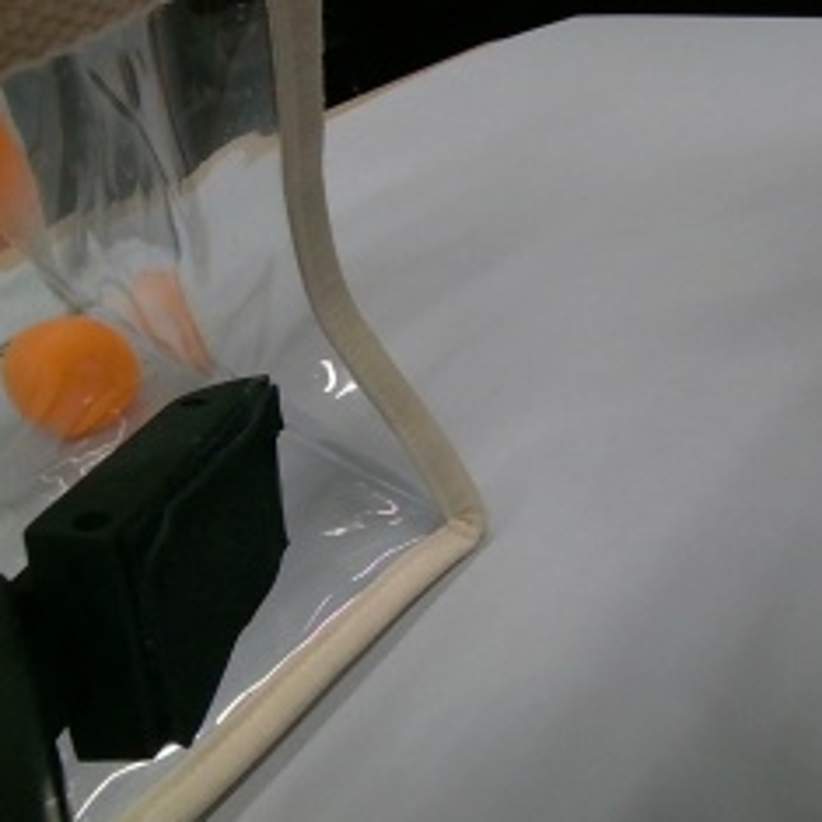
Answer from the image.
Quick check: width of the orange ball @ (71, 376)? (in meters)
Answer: 0.040m.
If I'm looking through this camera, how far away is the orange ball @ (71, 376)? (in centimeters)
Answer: 24.4cm.
